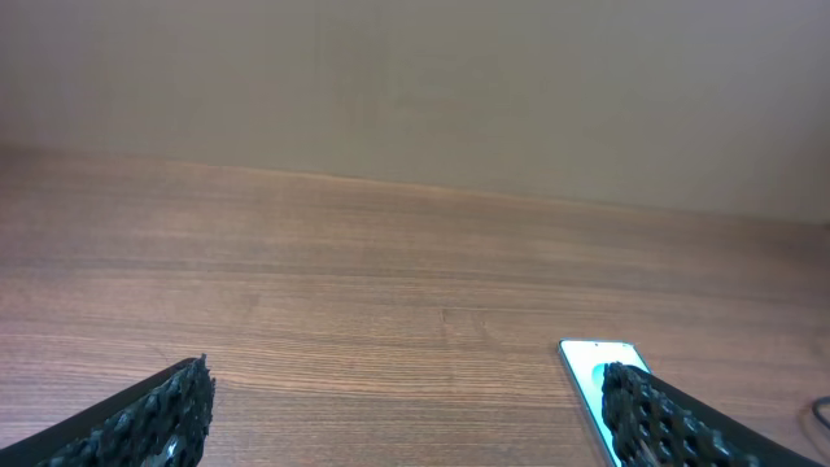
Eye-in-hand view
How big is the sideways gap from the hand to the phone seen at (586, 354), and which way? 14.4 cm right
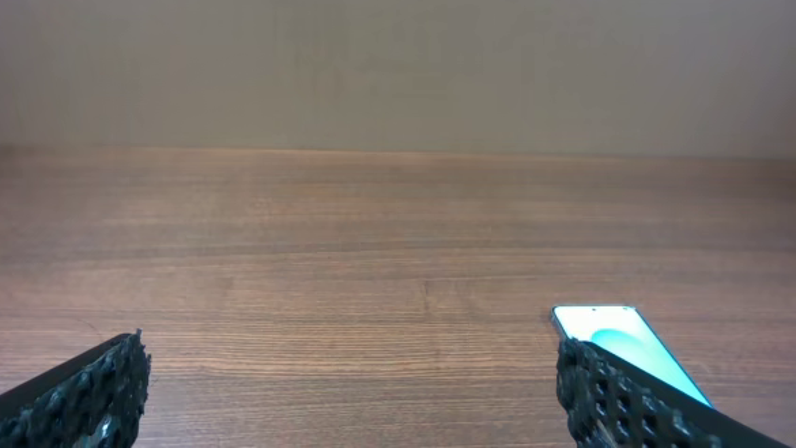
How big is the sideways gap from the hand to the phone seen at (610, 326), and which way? 19.2 cm right
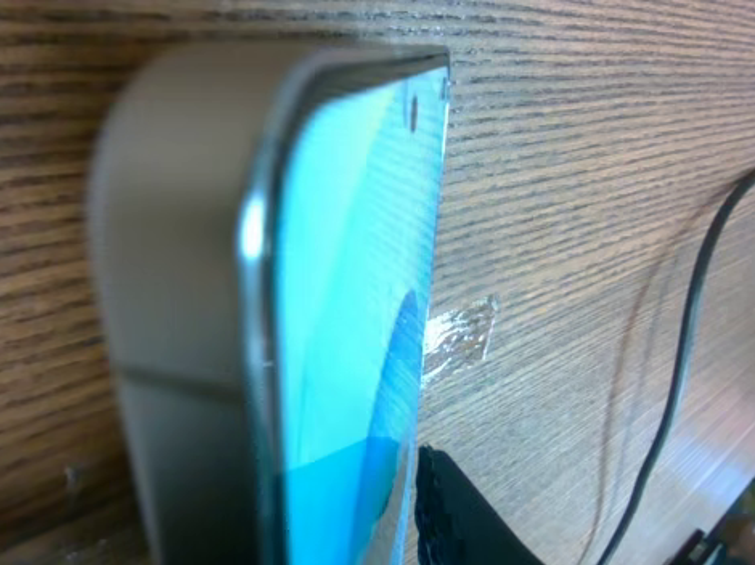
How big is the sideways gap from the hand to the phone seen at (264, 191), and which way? 1.1 cm left
